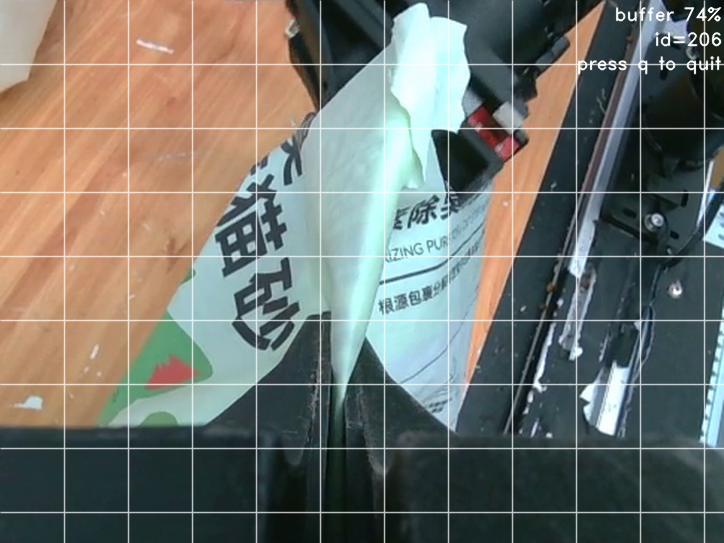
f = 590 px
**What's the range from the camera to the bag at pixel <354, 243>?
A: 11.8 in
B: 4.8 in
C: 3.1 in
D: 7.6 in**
B

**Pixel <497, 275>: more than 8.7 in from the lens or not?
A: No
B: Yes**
B

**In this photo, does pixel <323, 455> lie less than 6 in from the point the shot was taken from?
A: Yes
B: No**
A

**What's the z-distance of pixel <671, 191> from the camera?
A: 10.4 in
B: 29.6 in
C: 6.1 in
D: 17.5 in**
D

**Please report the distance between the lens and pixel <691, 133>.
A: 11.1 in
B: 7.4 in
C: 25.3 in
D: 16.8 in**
D

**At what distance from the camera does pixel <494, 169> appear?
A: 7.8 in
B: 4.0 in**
A

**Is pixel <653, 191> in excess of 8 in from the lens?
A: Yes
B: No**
A

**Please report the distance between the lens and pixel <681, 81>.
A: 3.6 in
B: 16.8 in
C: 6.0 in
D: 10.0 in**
B

